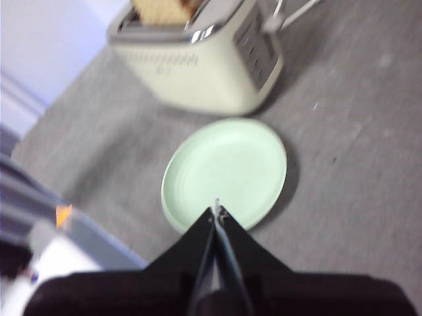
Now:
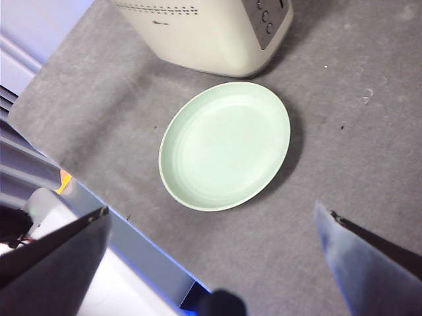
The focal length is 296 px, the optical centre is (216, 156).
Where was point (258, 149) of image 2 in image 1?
[257, 180]
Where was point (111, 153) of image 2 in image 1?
[114, 188]
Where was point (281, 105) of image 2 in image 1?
[277, 139]
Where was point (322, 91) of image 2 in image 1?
[314, 127]
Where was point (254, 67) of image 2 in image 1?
[250, 107]
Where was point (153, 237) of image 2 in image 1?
hidden
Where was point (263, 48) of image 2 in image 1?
[257, 91]
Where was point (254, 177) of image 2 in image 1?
[254, 206]
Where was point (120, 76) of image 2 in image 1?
[124, 116]
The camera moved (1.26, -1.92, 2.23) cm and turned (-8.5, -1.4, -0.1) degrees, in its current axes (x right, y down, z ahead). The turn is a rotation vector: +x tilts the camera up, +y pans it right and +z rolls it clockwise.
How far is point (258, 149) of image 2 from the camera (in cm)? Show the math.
Match in image 1: (257, 180)
Lens distortion: small
Corrected for the turn = (257, 180) rotated by (8.5, 1.4, 0.1) degrees = (264, 136)
Shift in y = 136 - 149 = -13 px
Pixels from centre = 136 - 156 = -20 px
Depth = (focal length * move down - pixels from centre * move ahead) / shift = (296 * (-1.92) - (-20) * 2.23) / (-13) = (-568.32 - (-44.6)) / (-13) = -523.72 / (-13) = 40.3 cm
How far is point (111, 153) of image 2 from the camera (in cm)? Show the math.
Match in image 1: (114, 188)
Lens distortion: small
Corrected for the turn = (114, 188) rotated by (8.5, 1.4, 0.1) degrees = (122, 144)
Shift in x = 122 - 111 = 11 px
Pixels from centre = 122 - 216 = -94 px
Depth = (focal length * move right - pixels from centre * move ahead) / shift = (296 * 1.26 - (-94) * 2.23) / 11 = (372.96 - (-209.62)) / 11 = 582.58 / 11 = 53.0 cm
